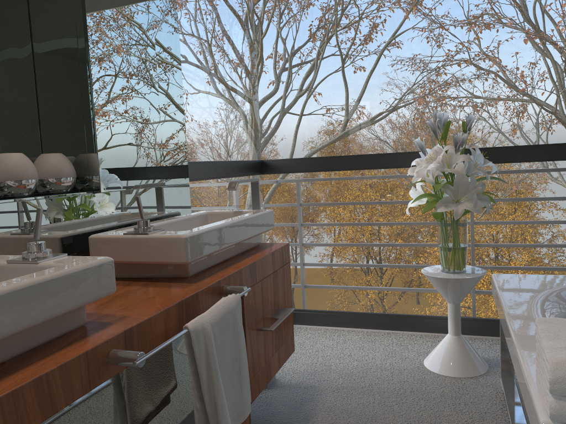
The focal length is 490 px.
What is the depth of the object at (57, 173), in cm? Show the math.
Endpoints: (37, 172), (75, 172)
Real size ≈ 12.6 cm
Size in the image = 75 - 37 = 38 px
Distance from the camera = focal length × real size / size in the image = 490 × 12.6 / 38 = 162.5 cm
